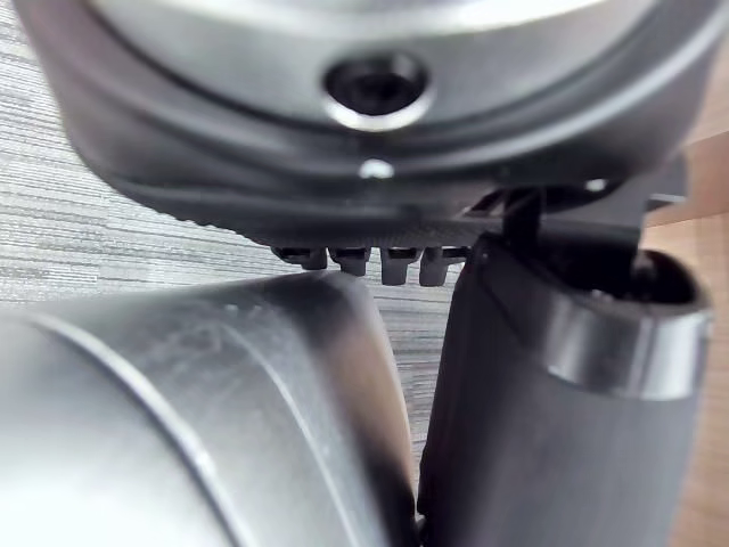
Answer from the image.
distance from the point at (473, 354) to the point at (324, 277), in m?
approximately 0.063 meters
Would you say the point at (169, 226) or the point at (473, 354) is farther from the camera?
the point at (169, 226)
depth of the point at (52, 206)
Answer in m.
approximately 0.392 meters
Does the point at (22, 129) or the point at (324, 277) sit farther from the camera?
the point at (22, 129)
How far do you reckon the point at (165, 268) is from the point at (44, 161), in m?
approximately 0.173 meters
